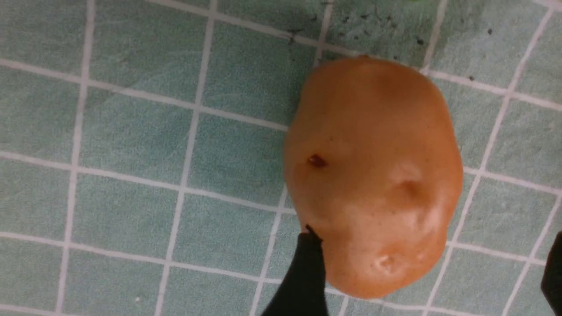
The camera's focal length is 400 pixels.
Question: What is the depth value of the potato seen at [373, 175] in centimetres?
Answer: 13.0cm

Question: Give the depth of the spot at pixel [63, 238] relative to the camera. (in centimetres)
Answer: 18.5cm

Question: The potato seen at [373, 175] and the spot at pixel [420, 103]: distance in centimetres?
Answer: 3.2cm

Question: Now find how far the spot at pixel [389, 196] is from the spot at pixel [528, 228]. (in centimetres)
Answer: 13.5cm

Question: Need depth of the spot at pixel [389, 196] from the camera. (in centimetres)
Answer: 13.0cm

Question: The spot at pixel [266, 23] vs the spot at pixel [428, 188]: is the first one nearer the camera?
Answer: Nope

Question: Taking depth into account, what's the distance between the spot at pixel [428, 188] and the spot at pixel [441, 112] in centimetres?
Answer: 3.0cm

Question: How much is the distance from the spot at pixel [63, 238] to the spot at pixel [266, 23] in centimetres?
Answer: 13.5cm

